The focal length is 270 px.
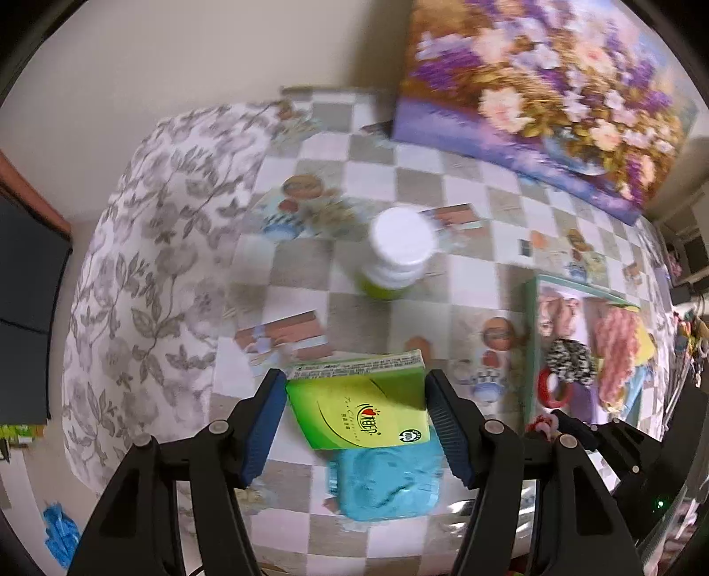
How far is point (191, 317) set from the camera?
27.1 cm

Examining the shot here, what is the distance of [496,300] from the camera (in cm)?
29.3

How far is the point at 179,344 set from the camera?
0.26 m

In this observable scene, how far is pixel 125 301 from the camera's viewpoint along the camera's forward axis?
269 millimetres

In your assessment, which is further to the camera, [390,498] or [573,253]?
[573,253]

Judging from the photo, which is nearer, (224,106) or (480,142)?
(480,142)

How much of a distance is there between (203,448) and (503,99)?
449 millimetres

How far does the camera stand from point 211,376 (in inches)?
10.11

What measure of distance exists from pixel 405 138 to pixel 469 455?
395mm

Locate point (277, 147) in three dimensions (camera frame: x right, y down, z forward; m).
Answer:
(-0.110, -0.226, 0.333)

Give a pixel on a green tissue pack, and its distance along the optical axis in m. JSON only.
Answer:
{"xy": [360, 405], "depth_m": 0.118}

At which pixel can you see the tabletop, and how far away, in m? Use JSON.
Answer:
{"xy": [302, 266], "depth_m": 0.291}

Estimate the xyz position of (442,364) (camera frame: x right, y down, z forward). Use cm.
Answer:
(9.4, 6.4, 27.3)

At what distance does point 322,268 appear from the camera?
292 mm

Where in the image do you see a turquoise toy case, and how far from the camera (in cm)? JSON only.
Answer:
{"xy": [384, 483], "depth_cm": 16.3}

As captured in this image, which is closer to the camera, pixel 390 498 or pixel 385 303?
pixel 390 498

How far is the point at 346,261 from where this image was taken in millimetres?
295

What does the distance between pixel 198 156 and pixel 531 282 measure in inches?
19.94

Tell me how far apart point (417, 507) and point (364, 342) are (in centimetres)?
16.8

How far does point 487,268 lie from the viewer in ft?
0.99
